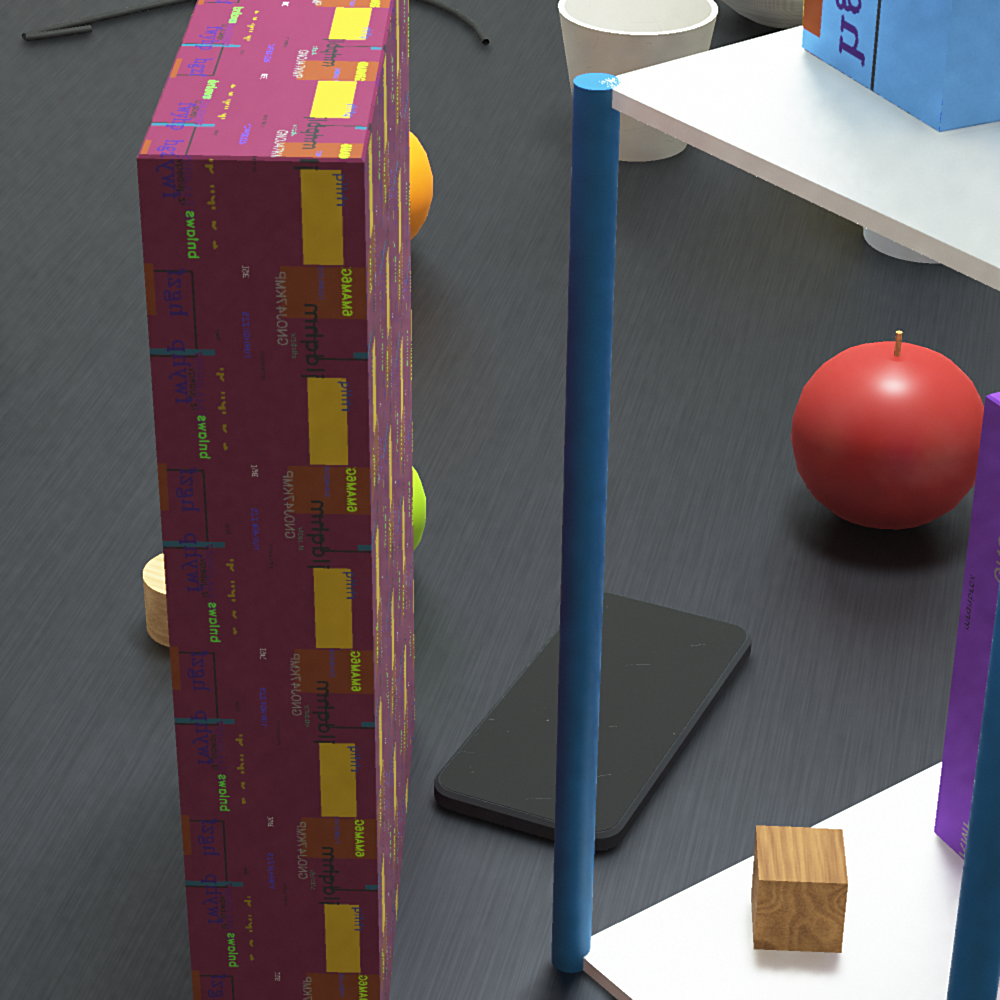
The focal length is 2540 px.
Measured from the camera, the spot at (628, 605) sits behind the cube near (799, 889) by 18.1 cm.
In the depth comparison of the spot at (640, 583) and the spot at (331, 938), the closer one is the spot at (331, 938).
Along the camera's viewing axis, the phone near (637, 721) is 90.2 cm out.
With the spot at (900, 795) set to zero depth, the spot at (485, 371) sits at 28.3 cm.
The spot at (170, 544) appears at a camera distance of 66.3 cm.
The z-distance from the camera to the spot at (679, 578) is 100.1 cm.
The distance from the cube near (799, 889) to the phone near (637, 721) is 13.0 cm.
